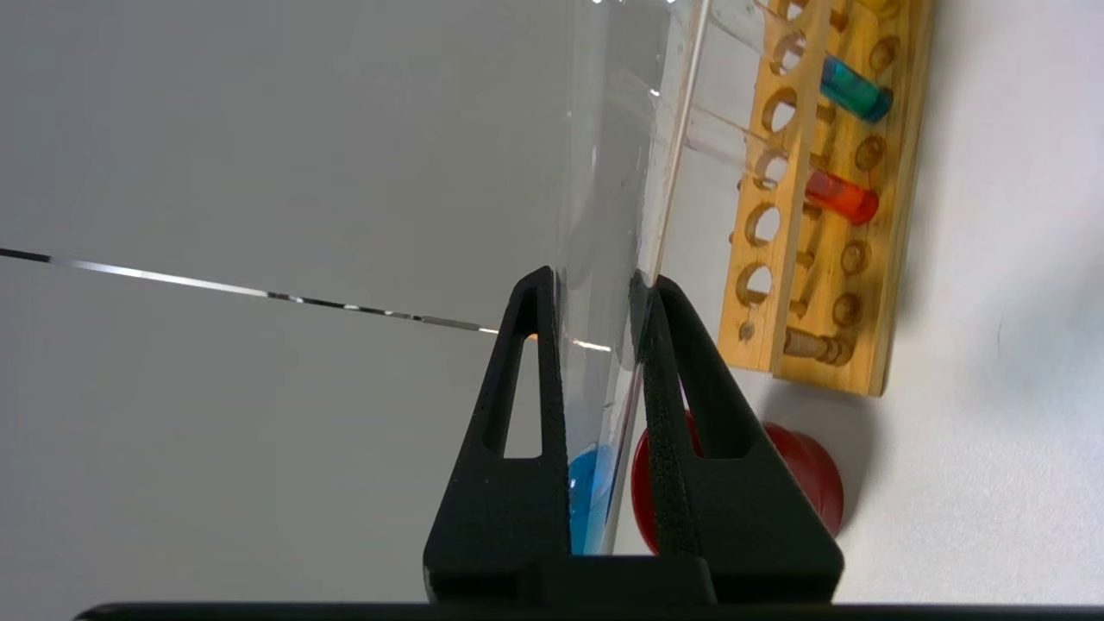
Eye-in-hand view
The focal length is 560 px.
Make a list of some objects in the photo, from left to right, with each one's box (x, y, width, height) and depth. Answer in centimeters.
1. red cup: [630, 411, 214, 143], 29.5 cm
2. wooden test tube rack: [718, 0, 215, 395], 32.6 cm

